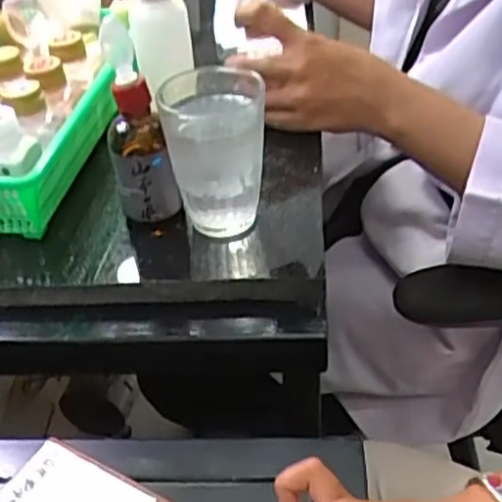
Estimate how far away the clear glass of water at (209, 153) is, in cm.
46.7
